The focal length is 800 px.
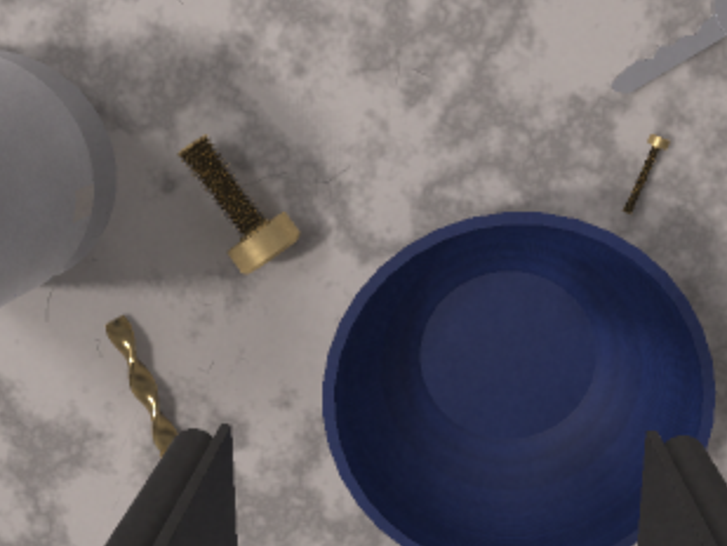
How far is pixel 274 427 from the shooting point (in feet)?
0.806

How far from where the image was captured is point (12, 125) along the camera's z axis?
184mm

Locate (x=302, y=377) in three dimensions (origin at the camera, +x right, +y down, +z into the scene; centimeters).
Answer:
(-1.7, 3.0, 24.1)

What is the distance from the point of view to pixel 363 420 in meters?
0.218

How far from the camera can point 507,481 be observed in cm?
23.0

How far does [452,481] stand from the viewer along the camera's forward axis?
9.00 inches

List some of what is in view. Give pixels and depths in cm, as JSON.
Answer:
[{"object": "bowl", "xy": [514, 394], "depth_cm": 23.1}, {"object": "bolt", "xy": [252, 227], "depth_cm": 21.8}]

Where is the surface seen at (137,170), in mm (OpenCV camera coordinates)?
(-63, -29, 230)

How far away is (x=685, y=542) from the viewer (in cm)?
9.1

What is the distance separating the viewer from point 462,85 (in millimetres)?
214

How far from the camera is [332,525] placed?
0.828 feet
